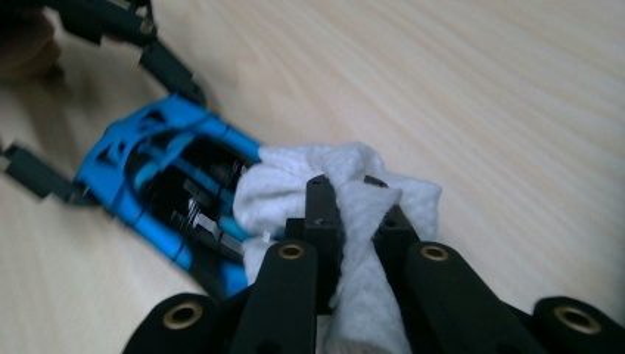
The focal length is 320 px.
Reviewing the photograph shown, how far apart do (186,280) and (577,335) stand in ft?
0.445

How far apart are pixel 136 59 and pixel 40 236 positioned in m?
0.126

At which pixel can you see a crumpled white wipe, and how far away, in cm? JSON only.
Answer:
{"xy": [361, 205], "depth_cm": 8.8}

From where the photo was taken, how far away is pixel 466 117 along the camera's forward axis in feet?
0.565

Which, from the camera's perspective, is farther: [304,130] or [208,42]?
[208,42]

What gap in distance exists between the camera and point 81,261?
15.0 centimetres

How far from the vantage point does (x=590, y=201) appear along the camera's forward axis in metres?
0.144

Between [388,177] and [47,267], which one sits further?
[47,267]

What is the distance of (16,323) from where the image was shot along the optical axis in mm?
139

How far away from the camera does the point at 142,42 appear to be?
0.533 feet

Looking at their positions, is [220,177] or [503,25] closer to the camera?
[220,177]

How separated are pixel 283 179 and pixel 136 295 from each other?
9.1 centimetres

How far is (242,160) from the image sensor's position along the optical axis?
0.145m

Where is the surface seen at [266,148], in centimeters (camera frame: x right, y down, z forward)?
(-1.8, -1.1, 12.3)

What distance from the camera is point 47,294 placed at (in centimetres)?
14.4

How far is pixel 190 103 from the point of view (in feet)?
0.530

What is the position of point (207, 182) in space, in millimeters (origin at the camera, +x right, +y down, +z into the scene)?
(-46, 2, 140)

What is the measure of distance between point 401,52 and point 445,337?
186 millimetres
